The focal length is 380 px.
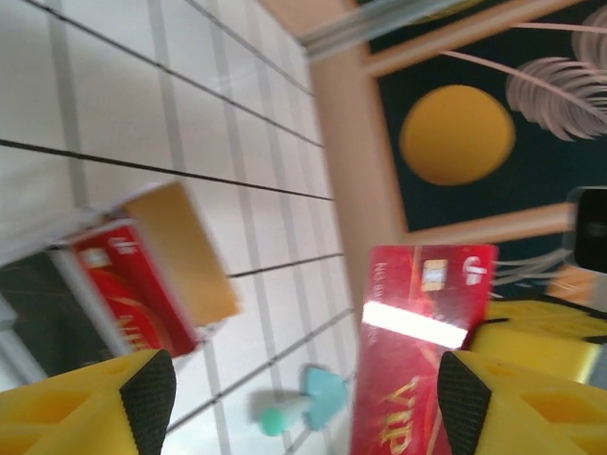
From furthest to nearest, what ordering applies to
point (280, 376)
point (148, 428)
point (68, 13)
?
point (280, 376) → point (68, 13) → point (148, 428)

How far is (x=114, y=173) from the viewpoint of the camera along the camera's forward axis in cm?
27.6

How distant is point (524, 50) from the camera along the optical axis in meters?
0.635

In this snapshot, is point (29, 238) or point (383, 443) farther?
point (29, 238)

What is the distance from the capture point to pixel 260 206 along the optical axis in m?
0.462

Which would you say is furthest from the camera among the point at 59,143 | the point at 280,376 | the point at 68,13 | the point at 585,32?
the point at 585,32

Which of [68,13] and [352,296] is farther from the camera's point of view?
[352,296]

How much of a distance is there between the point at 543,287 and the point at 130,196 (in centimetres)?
63.3

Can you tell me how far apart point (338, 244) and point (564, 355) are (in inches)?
22.05

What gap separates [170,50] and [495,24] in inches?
22.52

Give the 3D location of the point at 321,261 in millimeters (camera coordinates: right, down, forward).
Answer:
(28, 54, 602)

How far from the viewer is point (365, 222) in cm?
73.1

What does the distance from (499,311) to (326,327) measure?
0.427 metres

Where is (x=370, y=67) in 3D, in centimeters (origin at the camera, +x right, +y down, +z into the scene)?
(13.0, -31.1, 73.9)

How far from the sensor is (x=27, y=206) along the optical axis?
21.6cm

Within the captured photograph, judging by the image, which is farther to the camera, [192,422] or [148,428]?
[192,422]

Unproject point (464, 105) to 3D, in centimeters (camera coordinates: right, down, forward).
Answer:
(28.5, -21.7, 67.2)

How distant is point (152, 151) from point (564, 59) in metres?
0.656

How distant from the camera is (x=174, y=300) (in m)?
0.211

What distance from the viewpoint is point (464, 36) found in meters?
0.673

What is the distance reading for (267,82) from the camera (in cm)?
55.2

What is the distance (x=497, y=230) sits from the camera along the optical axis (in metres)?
0.647

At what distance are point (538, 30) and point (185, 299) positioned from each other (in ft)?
2.333
